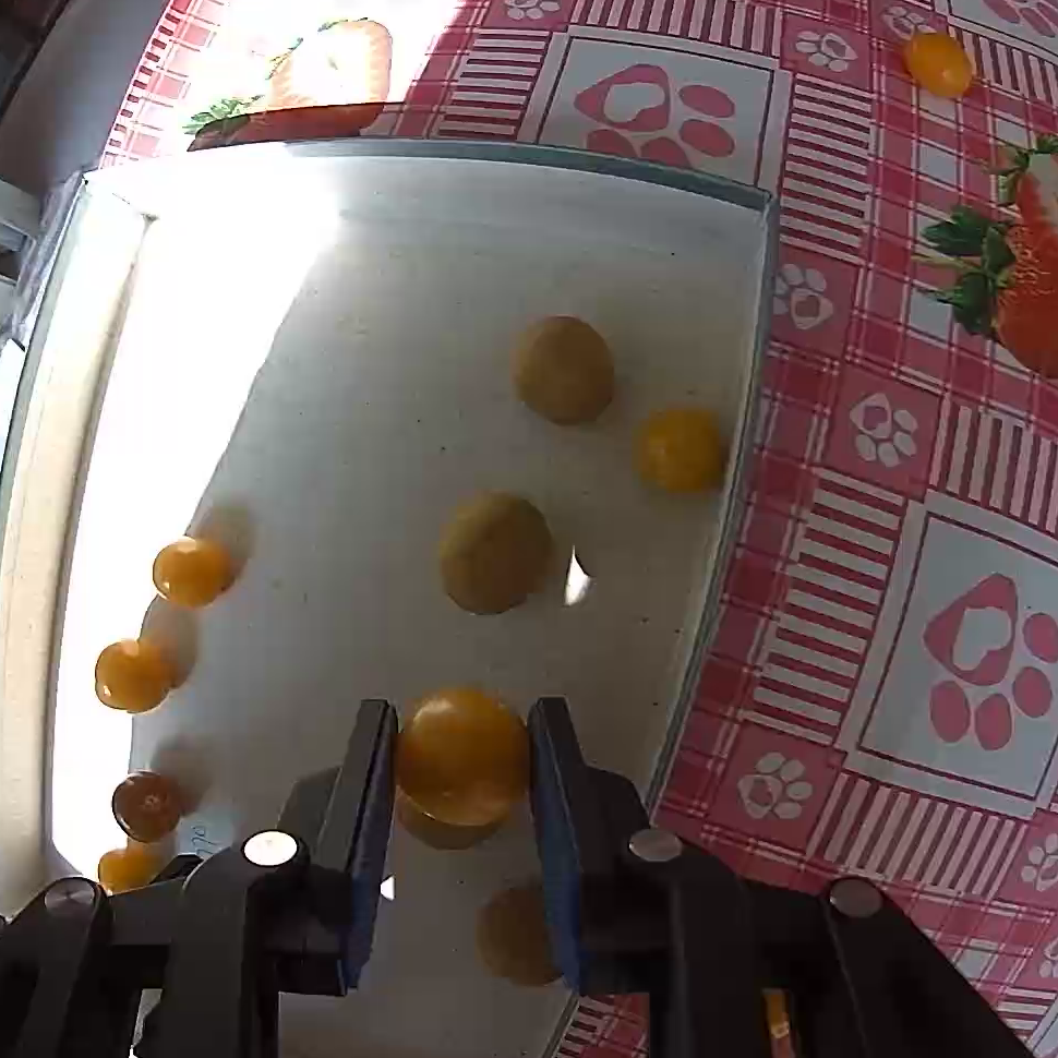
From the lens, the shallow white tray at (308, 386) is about 18.0 centimetres away.
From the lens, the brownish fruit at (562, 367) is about 14.2 centimetres away.
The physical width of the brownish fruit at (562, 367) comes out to 2.3 centimetres.
